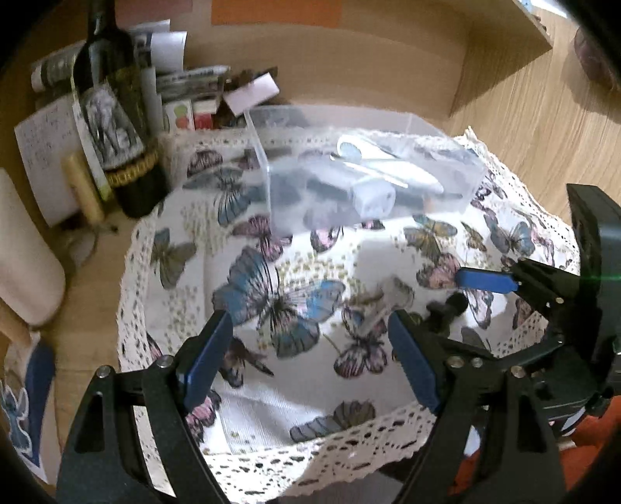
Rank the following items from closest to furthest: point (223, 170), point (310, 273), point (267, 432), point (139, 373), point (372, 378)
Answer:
point (139, 373) → point (267, 432) → point (372, 378) → point (310, 273) → point (223, 170)

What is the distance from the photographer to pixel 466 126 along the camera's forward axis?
405 millimetres

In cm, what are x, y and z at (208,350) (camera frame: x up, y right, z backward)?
(-3.9, -3.9, -7.9)

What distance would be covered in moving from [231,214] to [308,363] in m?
0.152

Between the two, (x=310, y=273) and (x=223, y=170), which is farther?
(x=223, y=170)

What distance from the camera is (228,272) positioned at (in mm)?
175

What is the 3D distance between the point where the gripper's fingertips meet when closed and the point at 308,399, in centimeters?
5.5

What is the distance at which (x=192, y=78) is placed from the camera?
0.193m

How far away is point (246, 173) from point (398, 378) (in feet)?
0.842

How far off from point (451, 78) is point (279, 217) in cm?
53.3

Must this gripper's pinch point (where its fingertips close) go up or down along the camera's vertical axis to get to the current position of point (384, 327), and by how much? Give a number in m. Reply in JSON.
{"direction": "down", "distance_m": 0.021}

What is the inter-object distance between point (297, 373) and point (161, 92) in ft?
0.982

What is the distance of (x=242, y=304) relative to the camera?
0.526ft

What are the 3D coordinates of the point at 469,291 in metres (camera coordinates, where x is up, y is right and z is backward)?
(-0.038, 0.148, -0.183)

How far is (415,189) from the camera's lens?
0.213 m

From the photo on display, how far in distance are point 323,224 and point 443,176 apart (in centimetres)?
13.5

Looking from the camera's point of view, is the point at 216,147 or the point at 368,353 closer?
the point at 368,353

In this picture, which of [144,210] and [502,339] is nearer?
[502,339]

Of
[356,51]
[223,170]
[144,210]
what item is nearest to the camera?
[144,210]

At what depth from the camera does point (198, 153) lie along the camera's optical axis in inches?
10.24

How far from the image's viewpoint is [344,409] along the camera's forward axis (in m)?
0.118

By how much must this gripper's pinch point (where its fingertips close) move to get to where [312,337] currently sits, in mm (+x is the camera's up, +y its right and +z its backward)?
(-23, 1, -20)

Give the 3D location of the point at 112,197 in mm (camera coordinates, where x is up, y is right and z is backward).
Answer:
(66, -248, -215)

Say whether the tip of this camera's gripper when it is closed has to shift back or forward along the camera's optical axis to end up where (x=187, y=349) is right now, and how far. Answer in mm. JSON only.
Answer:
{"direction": "back", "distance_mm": 54}

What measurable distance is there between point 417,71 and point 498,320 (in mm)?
473

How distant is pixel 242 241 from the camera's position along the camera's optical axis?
19.8 cm

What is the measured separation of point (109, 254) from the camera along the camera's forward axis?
18.3 centimetres
